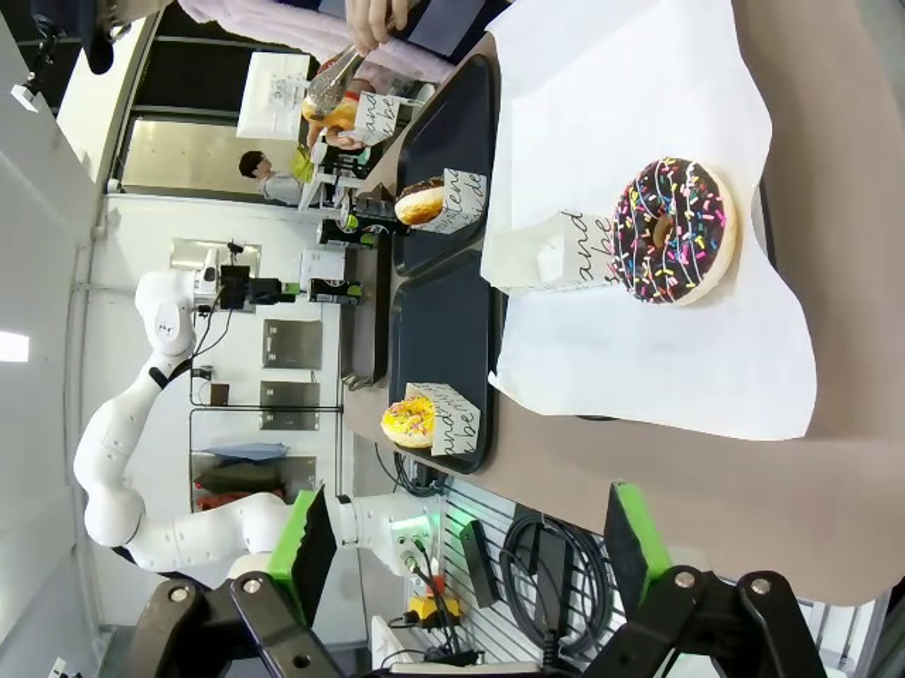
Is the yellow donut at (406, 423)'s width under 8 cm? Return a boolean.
True
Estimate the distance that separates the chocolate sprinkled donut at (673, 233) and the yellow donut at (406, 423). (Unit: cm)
Around 39.8 cm.
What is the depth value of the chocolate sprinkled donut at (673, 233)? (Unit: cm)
Around 28.1 cm.
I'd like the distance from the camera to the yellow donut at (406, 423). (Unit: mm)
Around 596 mm.
